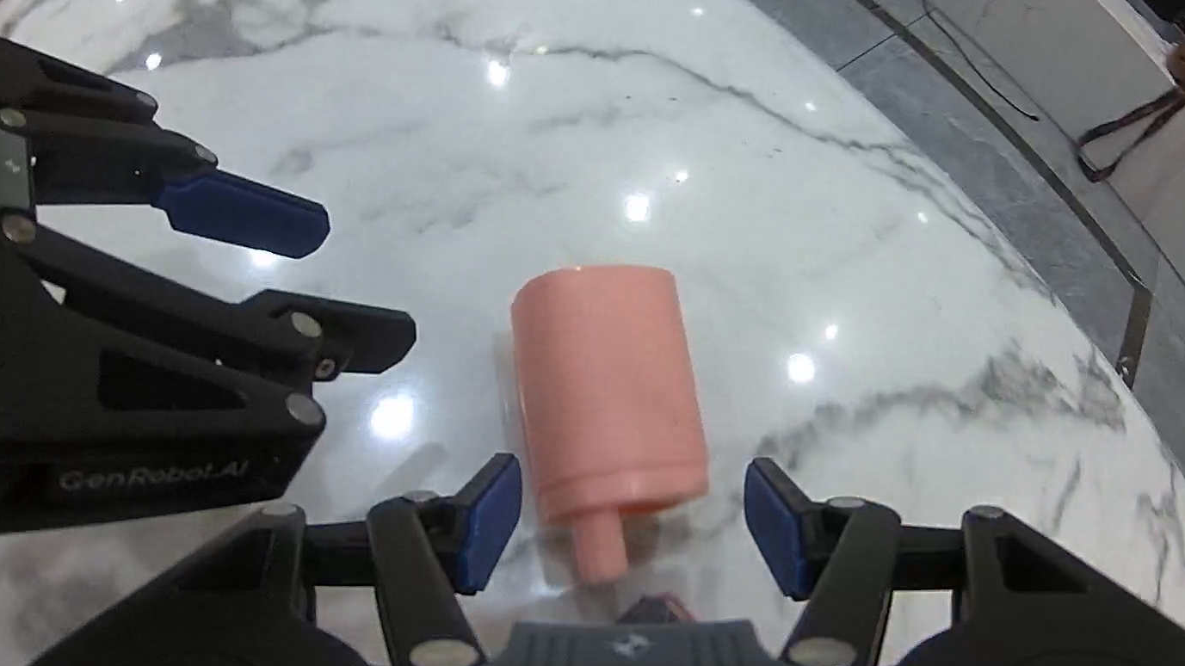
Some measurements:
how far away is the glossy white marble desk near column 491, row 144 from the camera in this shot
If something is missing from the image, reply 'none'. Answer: 10.6 inches.
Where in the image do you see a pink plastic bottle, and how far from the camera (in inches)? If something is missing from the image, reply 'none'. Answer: column 608, row 395, 7.1 inches
